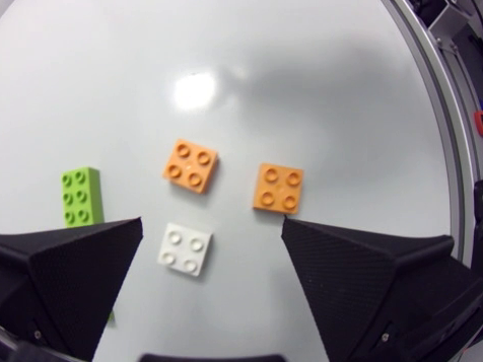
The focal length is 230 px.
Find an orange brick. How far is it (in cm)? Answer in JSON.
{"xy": [278, 188], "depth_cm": 15.3}
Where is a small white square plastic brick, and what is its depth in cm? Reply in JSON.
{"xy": [184, 247], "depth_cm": 15.2}
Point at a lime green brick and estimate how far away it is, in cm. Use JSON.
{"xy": [80, 179], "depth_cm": 16.9}
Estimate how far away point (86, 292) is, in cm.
6.0
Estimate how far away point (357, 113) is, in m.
0.174
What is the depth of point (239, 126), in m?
0.184
